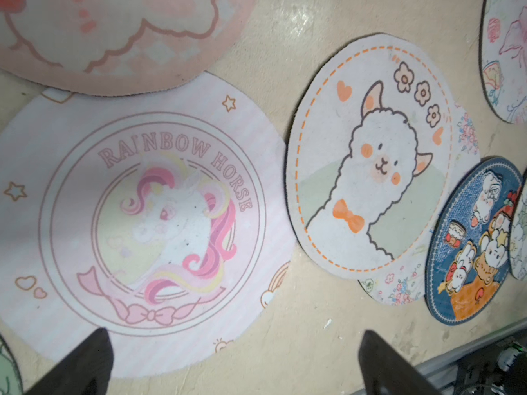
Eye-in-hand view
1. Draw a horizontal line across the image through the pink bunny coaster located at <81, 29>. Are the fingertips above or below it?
below
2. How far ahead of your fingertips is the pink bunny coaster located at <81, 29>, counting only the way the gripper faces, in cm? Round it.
around 8 cm
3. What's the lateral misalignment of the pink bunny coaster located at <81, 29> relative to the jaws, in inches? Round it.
left by 3 in
